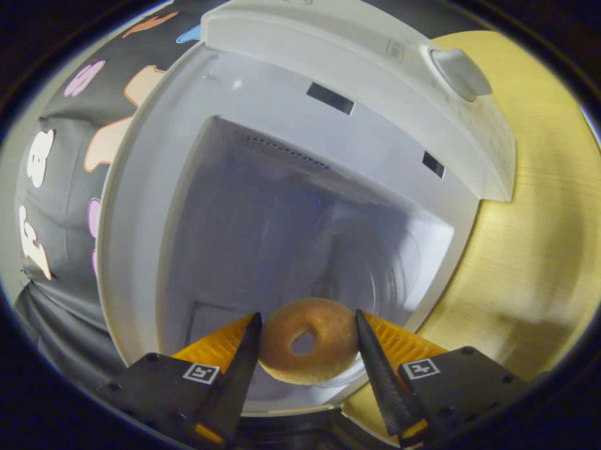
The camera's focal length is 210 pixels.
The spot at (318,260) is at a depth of 27.8 cm.
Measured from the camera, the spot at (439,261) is 13.1 cm away.
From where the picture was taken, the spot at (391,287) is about 16.3 cm away.
